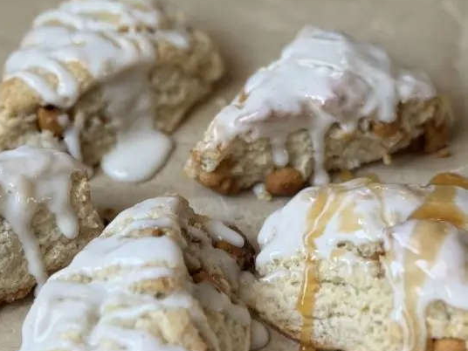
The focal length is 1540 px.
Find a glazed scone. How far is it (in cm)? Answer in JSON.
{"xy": [319, 118], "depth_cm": 47.2}
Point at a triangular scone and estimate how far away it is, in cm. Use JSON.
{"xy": [142, 336], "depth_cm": 40.3}
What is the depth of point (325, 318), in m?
0.43
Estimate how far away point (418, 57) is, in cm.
53.2
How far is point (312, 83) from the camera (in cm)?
47.6
